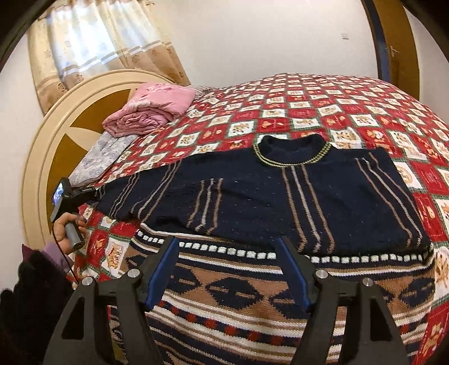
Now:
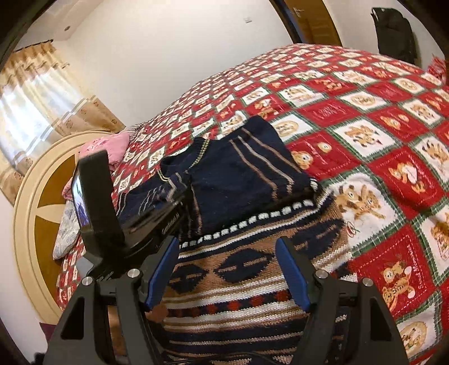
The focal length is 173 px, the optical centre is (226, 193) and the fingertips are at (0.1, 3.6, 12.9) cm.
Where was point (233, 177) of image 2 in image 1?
[365, 203]
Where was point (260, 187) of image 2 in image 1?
[396, 229]
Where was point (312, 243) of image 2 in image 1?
[418, 293]
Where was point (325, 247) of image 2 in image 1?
[424, 298]
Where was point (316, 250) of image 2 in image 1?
[420, 299]
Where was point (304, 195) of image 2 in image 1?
[419, 250]
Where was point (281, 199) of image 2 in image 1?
[409, 247]
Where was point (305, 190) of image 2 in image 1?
[425, 247]
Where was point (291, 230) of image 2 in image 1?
[410, 278]
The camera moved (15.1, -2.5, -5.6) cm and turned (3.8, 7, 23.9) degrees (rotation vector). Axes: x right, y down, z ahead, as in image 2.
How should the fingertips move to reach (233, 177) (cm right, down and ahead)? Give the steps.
Same point in image 1: (365, 203)
Lens distortion: too large to triangulate
Estimated depth: about 25.8 cm
Right of the camera = (x - centre x) * depth / focal length = (233 - 226) * 25.8 / 173 = 1.0 cm
Down from the camera = (y - centre y) * depth / focal length = (177 - 193) * 25.8 / 173 = -2.4 cm
Offset = (right, down, depth) - fingertips = (1.0, -2.4, 25.8) - (0.1, 3.6, 12.9) = (0.9, -6.0, 12.9) cm
Between the fingers? no
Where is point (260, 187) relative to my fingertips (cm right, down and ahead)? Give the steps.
Same point in image 1: (396, 229)
Lens distortion: too large to triangulate
Estimated depth: about 20.9 cm
Right of the camera = (x - centre x) * depth / focal length = (260 - 226) * 20.9 / 173 = 4.1 cm
Down from the camera = (y - centre y) * depth / focal length = (187 - 193) * 20.9 / 173 = -0.7 cm
Offset = (right, down, depth) - fingertips = (4.1, -0.7, 20.9) - (0.1, 3.6, 12.9) = (4.0, -4.3, 8.0) cm
Between the fingers? no
